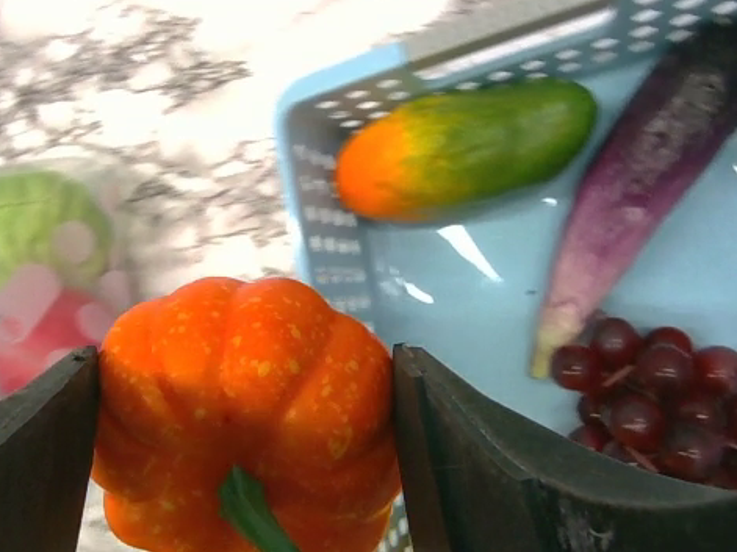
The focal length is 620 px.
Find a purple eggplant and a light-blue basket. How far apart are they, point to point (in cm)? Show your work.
Purple eggplant: pixel (709, 80), depth ≈ 24.1 cm
Light-blue basket: pixel (595, 30), depth ≈ 24.8 cm
Gap in the image plane ≈ 4.8 cm
Depth gap = 24.8 − 24.1 = 0.7 cm
Distance = √(gap in the image plane² + depth gap²) = √(4.8² + 0.7²) = 4.9 cm
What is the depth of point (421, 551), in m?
0.117
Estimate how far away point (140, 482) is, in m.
0.129
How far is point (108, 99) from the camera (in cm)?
43.4
